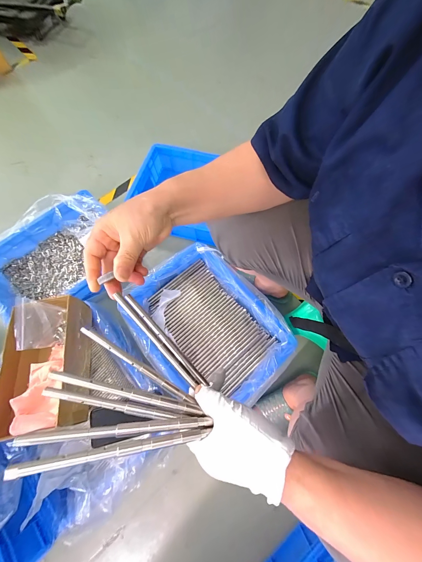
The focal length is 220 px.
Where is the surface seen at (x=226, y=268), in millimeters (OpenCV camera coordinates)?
(44, -34, 632)

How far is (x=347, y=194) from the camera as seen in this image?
0.679 feet

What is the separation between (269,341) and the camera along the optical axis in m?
0.649

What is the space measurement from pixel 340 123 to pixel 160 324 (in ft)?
1.960

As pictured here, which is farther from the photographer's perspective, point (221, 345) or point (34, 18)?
point (34, 18)

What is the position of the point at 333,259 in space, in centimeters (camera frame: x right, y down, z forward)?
(13.2, -2.3, 24.1)

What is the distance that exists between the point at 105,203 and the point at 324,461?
966mm

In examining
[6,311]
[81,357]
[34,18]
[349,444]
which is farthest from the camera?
[34,18]

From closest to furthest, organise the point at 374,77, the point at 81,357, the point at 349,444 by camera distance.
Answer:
1. the point at 374,77
2. the point at 349,444
3. the point at 81,357

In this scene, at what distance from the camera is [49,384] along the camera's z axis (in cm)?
49.7

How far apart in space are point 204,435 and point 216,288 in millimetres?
505

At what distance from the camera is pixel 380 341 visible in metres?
0.207

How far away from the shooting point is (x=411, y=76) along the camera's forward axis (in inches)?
5.93

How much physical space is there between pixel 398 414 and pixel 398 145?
0.207 meters

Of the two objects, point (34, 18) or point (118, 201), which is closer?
point (118, 201)

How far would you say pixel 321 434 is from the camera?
28.4 cm

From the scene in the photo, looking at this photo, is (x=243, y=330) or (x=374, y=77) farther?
(x=243, y=330)

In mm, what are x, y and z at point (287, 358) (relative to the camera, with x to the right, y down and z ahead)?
(187, 190, 546)

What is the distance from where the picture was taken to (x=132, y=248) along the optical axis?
0.237 meters

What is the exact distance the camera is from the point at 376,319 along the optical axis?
0.212 m

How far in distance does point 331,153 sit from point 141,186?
0.724 metres

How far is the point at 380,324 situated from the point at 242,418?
6.11 inches

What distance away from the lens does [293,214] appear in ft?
1.187
